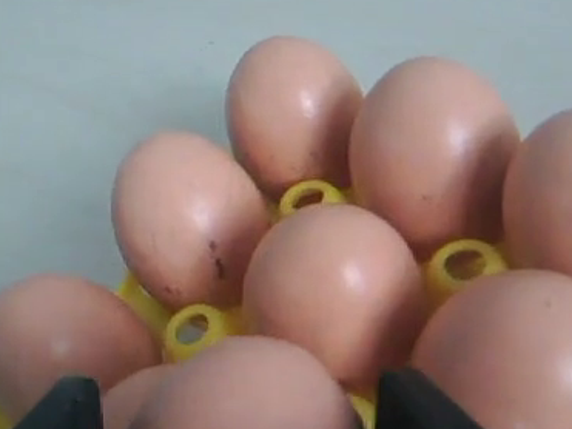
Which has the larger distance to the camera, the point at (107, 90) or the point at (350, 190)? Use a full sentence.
Between the point at (107, 90) and the point at (350, 190), the more distant from the lens is the point at (107, 90).
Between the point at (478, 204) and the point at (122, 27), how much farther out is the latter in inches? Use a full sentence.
The camera's distance to the point at (122, 27) is greater than its distance to the point at (478, 204) by 8.4 in.
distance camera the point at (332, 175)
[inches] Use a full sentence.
In this image, the depth of the point at (332, 175) is roughly 8.5 in.
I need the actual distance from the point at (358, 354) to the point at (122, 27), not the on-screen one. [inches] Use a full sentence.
In the real scene, the point at (358, 354) and the point at (122, 27) are separated by 11.3 in, point to point.
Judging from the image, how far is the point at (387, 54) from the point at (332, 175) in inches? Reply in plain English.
Straight-line distance, the point at (387, 54) to the point at (332, 175): 4.4 in.
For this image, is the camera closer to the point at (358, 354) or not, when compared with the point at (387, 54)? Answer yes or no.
yes
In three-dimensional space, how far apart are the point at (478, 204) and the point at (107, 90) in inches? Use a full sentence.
Measured in 3D, the distance from the point at (478, 204) to the point at (107, 90) is 9.1 in.
